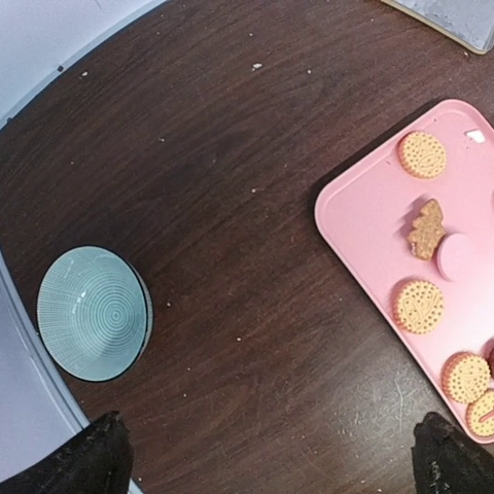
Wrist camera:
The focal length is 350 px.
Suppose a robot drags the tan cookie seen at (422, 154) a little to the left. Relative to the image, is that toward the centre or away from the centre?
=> toward the centre
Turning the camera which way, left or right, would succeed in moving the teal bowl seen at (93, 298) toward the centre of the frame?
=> left
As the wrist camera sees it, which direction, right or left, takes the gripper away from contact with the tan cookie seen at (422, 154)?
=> left
